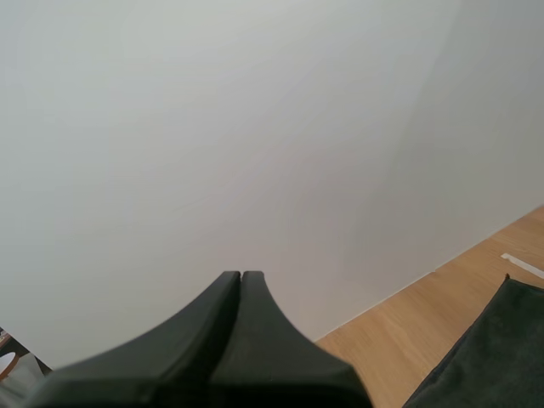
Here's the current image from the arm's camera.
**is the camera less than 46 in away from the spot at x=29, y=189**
yes

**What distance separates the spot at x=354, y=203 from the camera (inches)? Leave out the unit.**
22.5

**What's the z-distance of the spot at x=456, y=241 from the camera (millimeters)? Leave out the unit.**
628

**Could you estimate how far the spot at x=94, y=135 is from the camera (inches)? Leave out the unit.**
18.5

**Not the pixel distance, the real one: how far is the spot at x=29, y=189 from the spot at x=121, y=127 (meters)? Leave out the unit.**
0.168

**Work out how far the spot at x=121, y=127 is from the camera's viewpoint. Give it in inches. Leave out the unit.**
18.6

